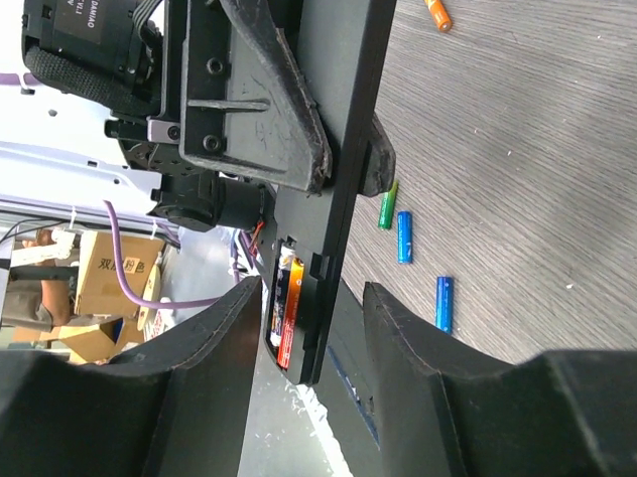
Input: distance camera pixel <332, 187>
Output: The distance from the camera to pixel <332, 187> is 4.5 inches.
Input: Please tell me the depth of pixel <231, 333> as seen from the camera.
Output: From where the picture was taken, pixel <231, 333> is about 3.7 inches away.
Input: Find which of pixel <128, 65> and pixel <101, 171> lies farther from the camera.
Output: Of pixel <128, 65> and pixel <101, 171>, the one sitting further away is pixel <101, 171>.
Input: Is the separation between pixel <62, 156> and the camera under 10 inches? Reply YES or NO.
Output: NO
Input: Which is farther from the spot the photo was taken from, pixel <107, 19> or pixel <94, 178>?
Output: Of the two, pixel <107, 19> and pixel <94, 178>, the farther is pixel <94, 178>.
